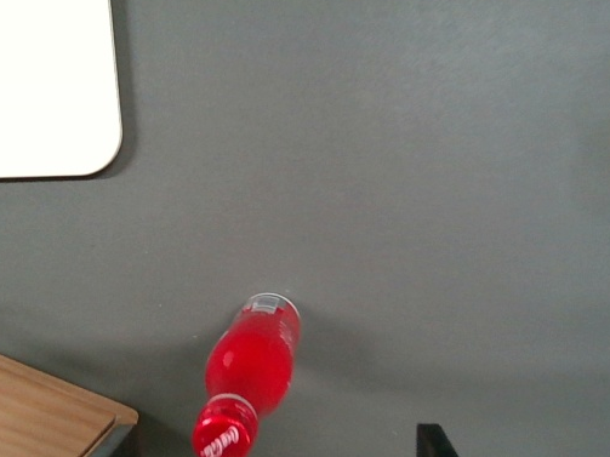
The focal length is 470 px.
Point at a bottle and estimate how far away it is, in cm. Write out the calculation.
Position in the image: (250, 364)
Opposite edges: (209, 357), (279, 402)
Apparent size = √((279 − 209)² + (402 − 357)²) = 83 px
Actual size ≈ 5.0 cm
Depth = focal length × actual size / apparent size = 470 × 5.0 / 83 = 28.3 cm
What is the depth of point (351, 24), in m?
0.348
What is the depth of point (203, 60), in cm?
35.4
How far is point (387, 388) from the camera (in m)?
0.397
